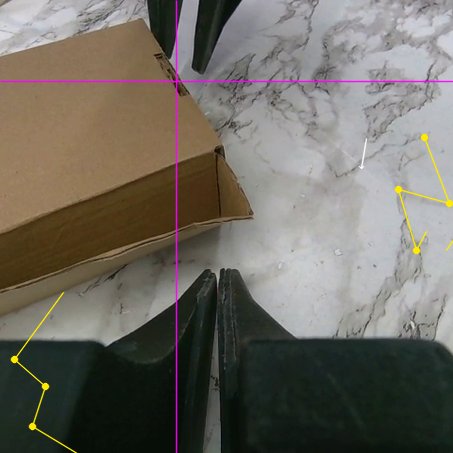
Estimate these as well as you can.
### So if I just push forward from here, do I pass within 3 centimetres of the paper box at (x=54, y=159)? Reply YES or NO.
NO.

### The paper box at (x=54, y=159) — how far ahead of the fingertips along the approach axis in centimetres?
Roughly 2.4 centimetres.

